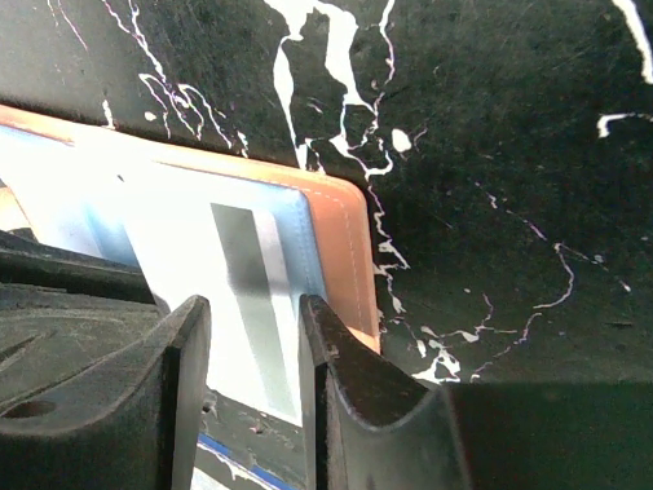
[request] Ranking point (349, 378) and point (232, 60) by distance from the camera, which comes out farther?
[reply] point (232, 60)
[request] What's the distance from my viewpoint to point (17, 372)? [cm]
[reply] approx. 15.9cm
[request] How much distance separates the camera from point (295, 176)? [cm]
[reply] approx. 12.7cm
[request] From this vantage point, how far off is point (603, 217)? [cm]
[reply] approx. 9.6cm
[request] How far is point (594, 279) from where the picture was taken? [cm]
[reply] approx. 10.5cm
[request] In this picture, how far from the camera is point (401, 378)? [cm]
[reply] approx. 8.9cm
